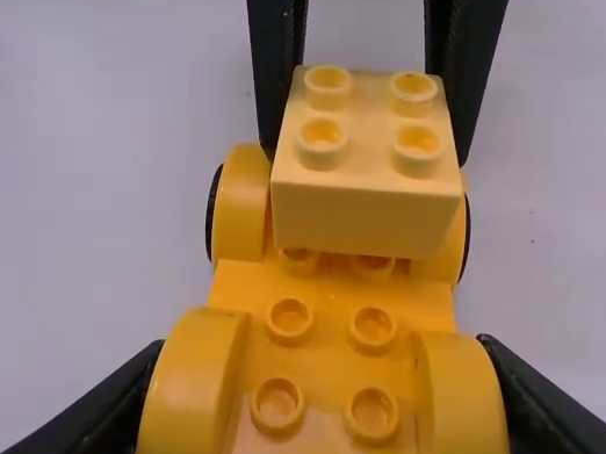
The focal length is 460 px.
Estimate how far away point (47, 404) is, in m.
0.097
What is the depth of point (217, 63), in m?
0.191
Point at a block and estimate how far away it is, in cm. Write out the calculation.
Pixel: (366, 182)
Endpoints: (275, 155), (457, 168)
Size in the image = sqrt((457 - 275)^2 + (168 - 155)^2) = 182 px
True size ≈ 3.2 cm
Depth = focal length * true size / size in the image = 460 * 3.2 / 182 = 8.1 cm
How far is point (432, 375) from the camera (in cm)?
7.3
